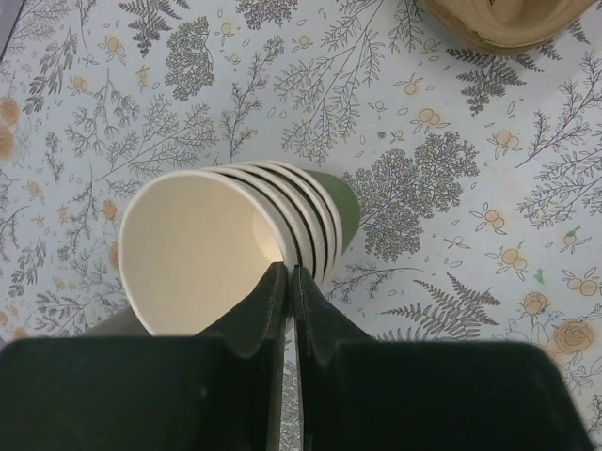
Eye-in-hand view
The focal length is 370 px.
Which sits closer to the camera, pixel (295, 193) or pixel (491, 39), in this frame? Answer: pixel (295, 193)
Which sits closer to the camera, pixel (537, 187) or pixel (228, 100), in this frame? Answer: pixel (537, 187)
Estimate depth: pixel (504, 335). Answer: 31.0 cm
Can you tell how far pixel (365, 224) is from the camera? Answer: 32.4 cm
